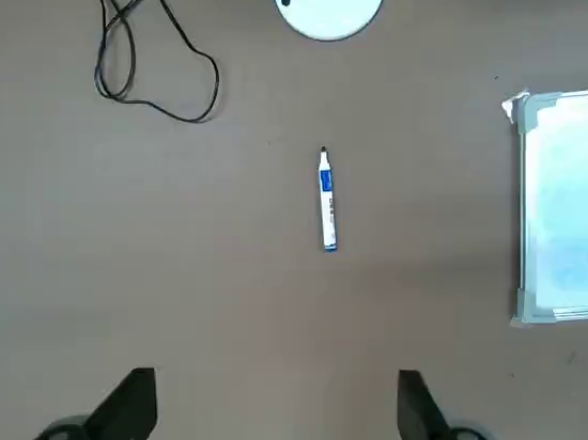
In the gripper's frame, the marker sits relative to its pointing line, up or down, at 0.10 m up.
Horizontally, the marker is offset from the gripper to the right.
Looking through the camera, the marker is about 0.54 m away.
